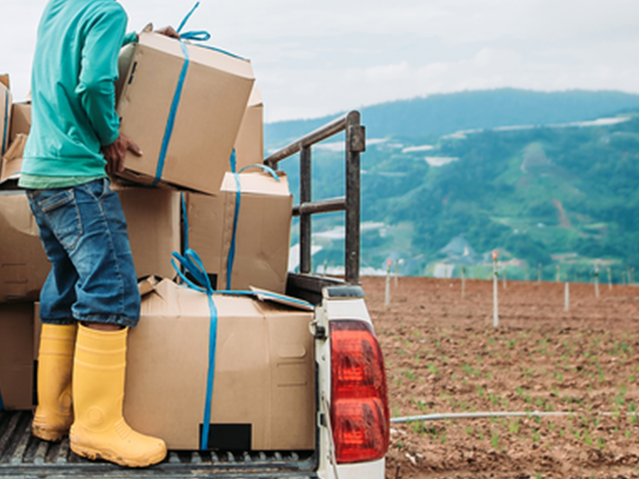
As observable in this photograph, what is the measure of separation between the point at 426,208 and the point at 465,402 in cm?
5753

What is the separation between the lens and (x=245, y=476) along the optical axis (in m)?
1.93

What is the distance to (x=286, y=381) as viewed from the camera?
6.77ft

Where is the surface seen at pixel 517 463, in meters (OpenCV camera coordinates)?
(1.18, 1.34, 4.36)

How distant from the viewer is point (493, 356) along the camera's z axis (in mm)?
8223

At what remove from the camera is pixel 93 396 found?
1.98 m

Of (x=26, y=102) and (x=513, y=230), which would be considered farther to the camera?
(x=513, y=230)

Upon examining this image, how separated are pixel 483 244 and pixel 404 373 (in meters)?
51.4

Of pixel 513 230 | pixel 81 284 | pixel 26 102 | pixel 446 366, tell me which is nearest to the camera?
pixel 81 284

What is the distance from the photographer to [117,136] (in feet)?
7.08

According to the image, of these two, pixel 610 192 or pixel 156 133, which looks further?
pixel 610 192

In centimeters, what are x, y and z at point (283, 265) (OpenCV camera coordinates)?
(-15, 11, 294)

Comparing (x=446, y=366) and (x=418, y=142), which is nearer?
(x=446, y=366)

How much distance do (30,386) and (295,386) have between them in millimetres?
999

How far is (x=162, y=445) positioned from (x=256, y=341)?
0.39m

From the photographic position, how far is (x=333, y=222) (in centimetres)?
5613

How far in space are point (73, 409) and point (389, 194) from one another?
213ft

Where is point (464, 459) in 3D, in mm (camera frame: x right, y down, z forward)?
(865, 1322, 4363)

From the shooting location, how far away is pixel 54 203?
208cm

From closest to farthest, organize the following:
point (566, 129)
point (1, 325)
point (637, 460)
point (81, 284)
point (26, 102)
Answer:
point (81, 284), point (1, 325), point (26, 102), point (637, 460), point (566, 129)

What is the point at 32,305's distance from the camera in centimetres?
247

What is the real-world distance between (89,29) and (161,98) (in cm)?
30

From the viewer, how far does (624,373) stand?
294 inches
